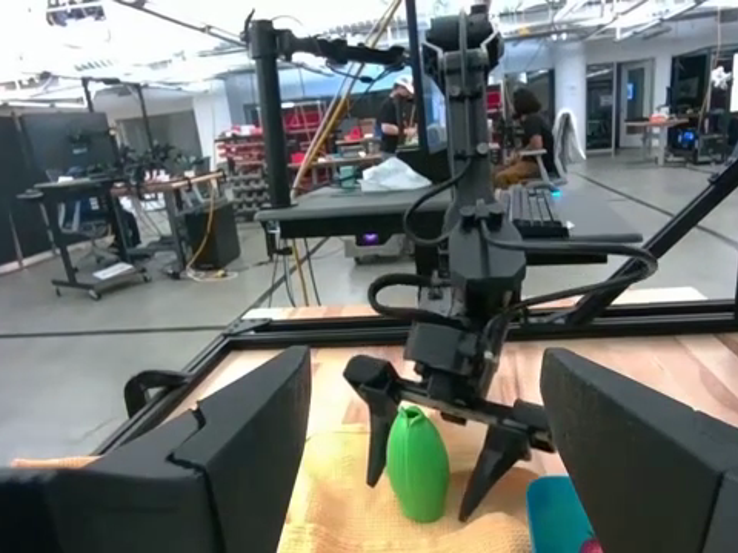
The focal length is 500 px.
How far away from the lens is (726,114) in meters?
4.56

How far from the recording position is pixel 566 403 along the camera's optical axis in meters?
0.09

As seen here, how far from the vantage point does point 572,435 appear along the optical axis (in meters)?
0.09

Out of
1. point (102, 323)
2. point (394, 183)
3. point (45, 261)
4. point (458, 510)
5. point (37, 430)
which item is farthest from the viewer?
point (45, 261)

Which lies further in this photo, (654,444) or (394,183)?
(394,183)

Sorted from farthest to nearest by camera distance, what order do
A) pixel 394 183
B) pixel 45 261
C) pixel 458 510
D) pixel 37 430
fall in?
pixel 45 261, pixel 37 430, pixel 394 183, pixel 458 510

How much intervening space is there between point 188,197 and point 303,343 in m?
4.32

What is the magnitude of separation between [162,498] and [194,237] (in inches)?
192.28

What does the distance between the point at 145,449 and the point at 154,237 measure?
5.29 metres

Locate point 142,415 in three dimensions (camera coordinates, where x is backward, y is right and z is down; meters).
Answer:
(-0.595, -0.269, 0.166)

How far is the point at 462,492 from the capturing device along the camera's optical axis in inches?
16.33

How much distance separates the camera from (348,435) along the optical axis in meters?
0.52

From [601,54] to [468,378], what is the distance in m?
5.29

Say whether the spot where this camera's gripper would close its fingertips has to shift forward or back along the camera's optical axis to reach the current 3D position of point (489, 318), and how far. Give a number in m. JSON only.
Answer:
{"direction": "forward", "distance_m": 0.269}

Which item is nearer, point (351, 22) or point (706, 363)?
point (706, 363)

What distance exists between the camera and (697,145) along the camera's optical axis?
467.4 centimetres

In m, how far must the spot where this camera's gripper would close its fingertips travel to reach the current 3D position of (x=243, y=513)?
0.05

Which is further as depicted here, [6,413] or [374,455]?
[6,413]

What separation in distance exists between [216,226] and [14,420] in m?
2.45

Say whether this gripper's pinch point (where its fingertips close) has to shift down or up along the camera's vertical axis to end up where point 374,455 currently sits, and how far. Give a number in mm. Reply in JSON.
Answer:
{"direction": "down", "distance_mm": 131}

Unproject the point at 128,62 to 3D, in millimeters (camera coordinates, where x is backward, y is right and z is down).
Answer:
(-4964, -2373, -2117)

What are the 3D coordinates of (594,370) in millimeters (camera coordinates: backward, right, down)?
(-89, 41, 17)

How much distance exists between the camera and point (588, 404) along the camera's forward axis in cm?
8.4

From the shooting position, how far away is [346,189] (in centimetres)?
128.5

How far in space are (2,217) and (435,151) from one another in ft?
17.33

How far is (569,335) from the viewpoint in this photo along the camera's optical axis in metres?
0.68

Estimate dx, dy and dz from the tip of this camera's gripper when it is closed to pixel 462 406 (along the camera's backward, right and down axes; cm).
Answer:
(-27.8, 6.0, 8.2)
